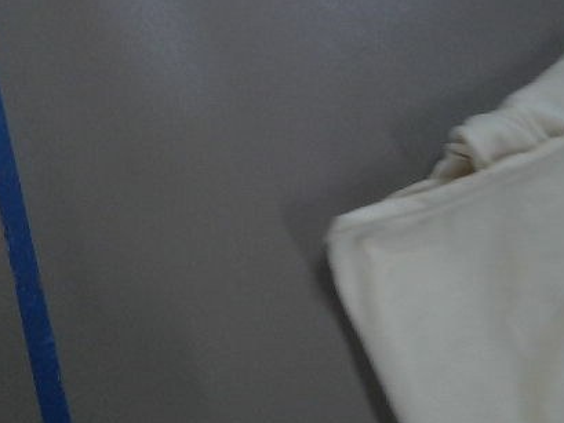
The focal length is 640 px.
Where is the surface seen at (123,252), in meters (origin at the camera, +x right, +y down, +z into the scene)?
(-0.066, 0.017, 0.272)

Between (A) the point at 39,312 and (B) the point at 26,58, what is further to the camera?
(B) the point at 26,58

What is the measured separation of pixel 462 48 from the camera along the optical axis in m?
0.309

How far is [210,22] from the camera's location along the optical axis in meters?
0.302

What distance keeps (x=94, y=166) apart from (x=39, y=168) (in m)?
0.023

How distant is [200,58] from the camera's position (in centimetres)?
29.7

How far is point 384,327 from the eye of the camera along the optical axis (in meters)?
0.270

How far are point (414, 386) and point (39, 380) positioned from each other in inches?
5.90

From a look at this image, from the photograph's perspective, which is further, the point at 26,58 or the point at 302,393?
the point at 26,58

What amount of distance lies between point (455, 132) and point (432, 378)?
0.364ft

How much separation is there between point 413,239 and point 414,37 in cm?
10.2

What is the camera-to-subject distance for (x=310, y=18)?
0.307 m

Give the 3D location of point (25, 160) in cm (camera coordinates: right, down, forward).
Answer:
(-11.0, -2.2, 27.8)

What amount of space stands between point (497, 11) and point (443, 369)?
0.178m

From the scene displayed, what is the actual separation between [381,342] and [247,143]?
0.104m

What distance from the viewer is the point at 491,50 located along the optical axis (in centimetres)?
31.0

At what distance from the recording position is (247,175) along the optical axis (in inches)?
11.19

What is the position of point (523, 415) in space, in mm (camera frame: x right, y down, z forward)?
(100, 84, 266)

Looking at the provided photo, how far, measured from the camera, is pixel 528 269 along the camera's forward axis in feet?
0.916

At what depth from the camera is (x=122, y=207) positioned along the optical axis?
27.7 centimetres
